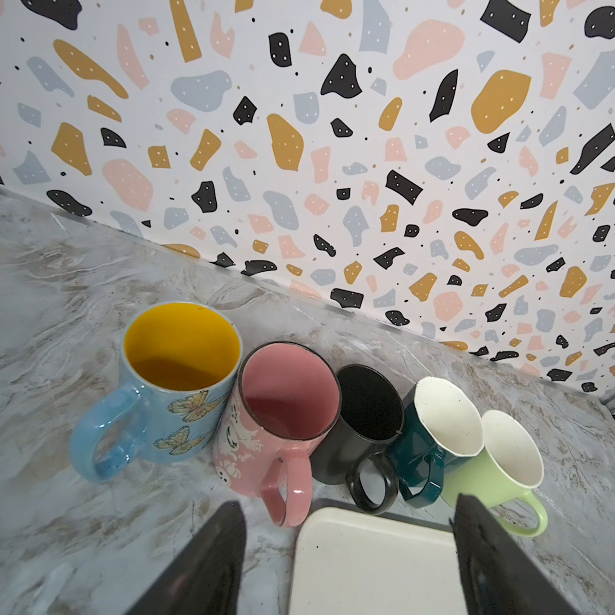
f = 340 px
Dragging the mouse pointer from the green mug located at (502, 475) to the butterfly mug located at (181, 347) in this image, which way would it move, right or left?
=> left
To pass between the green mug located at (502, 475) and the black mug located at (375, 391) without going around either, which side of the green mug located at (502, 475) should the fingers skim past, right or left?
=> left
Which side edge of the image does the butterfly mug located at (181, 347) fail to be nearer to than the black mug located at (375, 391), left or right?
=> right
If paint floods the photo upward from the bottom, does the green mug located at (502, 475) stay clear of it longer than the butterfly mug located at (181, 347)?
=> no
